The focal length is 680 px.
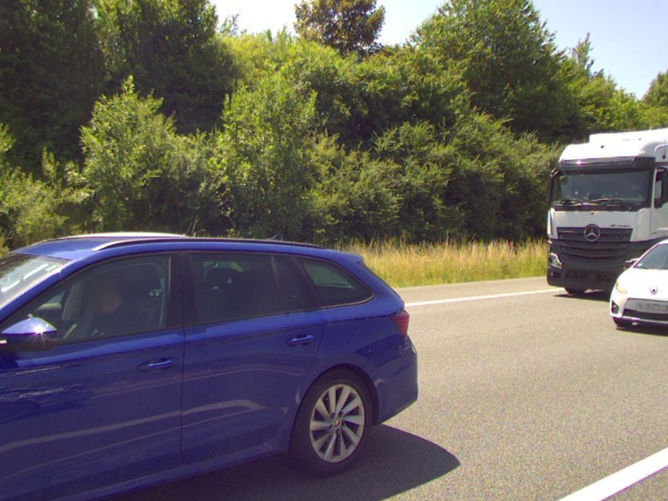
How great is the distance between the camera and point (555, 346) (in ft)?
30.9

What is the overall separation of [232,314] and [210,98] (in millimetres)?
23718

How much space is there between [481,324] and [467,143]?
756 inches

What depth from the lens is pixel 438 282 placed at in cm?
2049

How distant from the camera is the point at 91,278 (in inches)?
130

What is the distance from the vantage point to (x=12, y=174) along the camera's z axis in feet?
65.2

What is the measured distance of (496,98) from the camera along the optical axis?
36333 mm

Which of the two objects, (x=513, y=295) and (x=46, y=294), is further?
(x=513, y=295)

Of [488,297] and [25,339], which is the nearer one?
[25,339]

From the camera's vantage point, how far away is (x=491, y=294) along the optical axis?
16.6 m

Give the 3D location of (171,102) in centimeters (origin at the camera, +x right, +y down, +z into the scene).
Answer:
(-683, -597, 2797)

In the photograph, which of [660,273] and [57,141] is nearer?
[660,273]

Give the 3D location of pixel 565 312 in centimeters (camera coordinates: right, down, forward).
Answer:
(438, 113, 1349)

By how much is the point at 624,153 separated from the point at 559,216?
1.98 metres

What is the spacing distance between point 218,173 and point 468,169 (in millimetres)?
11081

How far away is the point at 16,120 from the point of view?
2099cm

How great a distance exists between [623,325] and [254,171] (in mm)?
11764

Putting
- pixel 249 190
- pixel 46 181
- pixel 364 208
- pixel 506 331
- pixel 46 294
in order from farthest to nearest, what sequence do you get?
pixel 364 208, pixel 249 190, pixel 46 181, pixel 506 331, pixel 46 294

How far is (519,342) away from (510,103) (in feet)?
93.7

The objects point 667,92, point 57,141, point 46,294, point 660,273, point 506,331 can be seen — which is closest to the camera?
point 46,294

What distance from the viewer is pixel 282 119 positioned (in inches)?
835

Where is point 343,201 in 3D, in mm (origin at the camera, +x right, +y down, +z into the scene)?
(303, -1637, 23387)

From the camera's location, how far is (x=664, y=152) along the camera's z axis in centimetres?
1591
